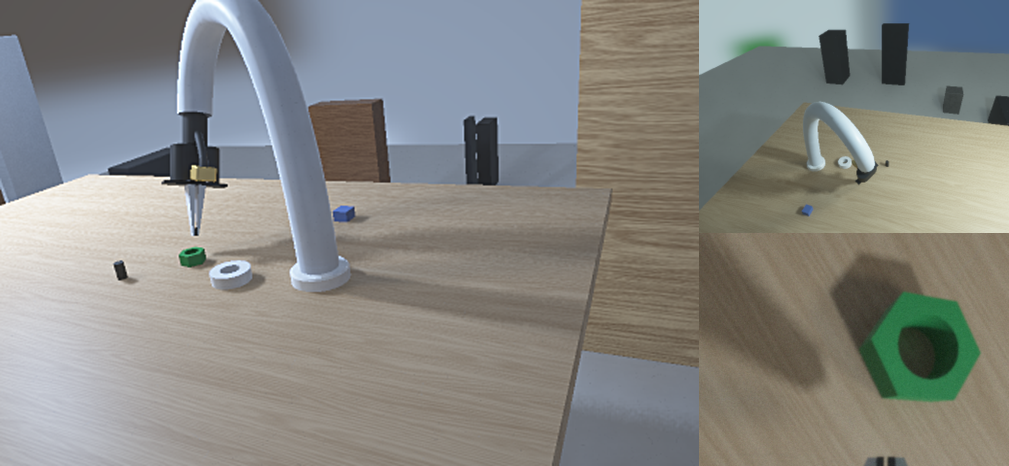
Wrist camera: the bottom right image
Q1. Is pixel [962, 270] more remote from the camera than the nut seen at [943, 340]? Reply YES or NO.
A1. YES

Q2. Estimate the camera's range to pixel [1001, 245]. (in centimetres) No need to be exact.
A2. approx. 16 centimetres

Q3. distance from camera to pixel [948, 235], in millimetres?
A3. approx. 153 millimetres

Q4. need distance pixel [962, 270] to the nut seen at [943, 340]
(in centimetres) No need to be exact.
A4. approx. 4 centimetres

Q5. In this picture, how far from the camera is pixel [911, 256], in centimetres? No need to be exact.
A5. approx. 15 centimetres

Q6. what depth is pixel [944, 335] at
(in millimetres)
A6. approx. 128 millimetres

